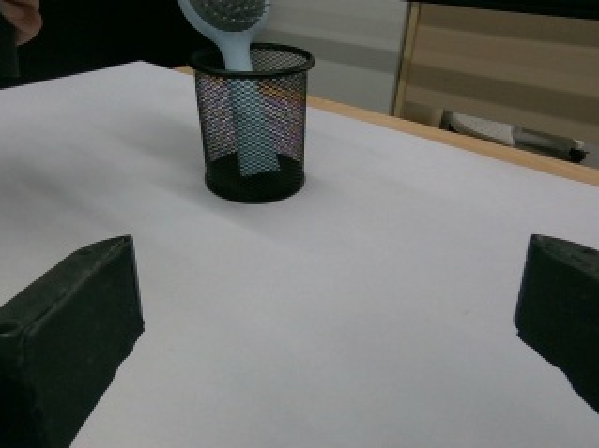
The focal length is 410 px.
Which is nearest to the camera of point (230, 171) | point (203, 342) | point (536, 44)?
point (203, 342)

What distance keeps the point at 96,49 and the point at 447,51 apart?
1062mm

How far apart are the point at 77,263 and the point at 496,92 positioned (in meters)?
1.481

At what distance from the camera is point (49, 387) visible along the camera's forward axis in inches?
2.35

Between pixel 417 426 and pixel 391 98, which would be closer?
pixel 417 426

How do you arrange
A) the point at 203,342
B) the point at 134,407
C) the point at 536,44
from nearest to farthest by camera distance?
1. the point at 134,407
2. the point at 203,342
3. the point at 536,44

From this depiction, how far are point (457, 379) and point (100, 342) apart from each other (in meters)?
0.171

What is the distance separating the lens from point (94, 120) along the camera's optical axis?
1.428ft

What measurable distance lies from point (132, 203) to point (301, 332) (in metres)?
0.174

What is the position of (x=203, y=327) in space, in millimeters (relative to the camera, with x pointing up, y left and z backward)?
(-54, 50, -211)

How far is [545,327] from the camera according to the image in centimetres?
8.4

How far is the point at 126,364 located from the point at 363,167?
25.8 cm

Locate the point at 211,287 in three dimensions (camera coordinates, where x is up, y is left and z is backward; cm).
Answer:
(-3.7, 5.1, -23.5)

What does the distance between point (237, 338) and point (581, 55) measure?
1350 mm

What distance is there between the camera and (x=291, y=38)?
5.320ft

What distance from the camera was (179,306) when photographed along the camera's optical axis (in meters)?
0.222

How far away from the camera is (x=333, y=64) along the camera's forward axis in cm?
156.9

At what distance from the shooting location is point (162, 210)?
299 millimetres

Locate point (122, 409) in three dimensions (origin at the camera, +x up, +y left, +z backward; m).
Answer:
(-0.079, 0.075, -0.171)

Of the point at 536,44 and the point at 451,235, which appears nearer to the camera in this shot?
the point at 451,235

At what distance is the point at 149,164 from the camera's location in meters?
0.360

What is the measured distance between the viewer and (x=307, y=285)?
24.1cm

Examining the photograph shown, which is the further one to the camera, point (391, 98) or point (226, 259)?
point (391, 98)
